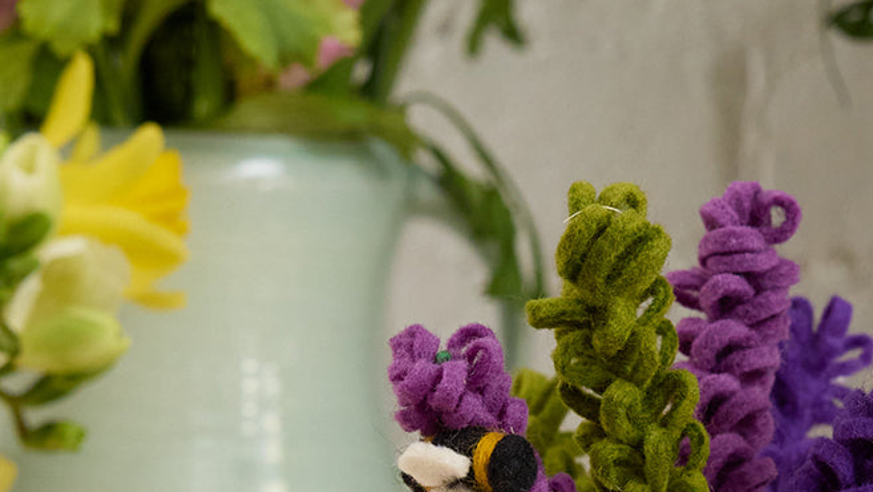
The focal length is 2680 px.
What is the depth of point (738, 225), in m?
0.543
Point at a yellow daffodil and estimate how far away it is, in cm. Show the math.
Location: (118, 189)
Edge pixels: (61, 75), (178, 303)
Size in pixels = √((178 − 61)² + (303 − 75)²) = 256 px
Physical size ≈ 7.2 cm
Depth = focal length × physical size ÷ size in pixels = 2680 × 7.2 ÷ 256 = 75.4 cm
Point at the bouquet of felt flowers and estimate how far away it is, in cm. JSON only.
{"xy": [767, 466], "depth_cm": 55.9}
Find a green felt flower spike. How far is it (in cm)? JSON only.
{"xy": [643, 440], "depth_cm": 51.7}
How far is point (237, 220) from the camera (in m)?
0.862
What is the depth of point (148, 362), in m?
0.861
